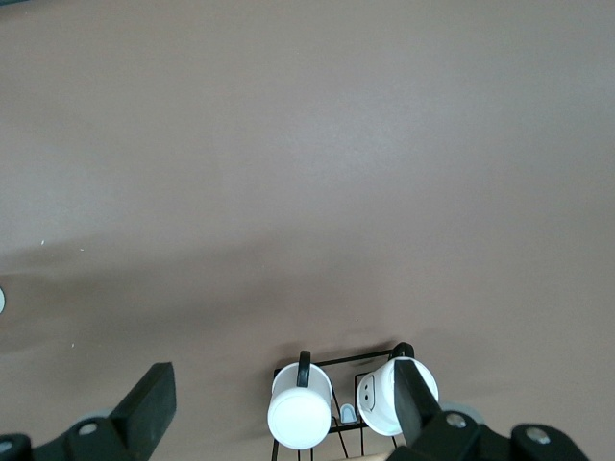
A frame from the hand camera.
alignment offset from the gripper's centerline to the cup at (x=300, y=407): right 0.1 centimetres, down 21.7 centimetres
end effector approach distance the cup at (x=300, y=407): 31.7 centimetres
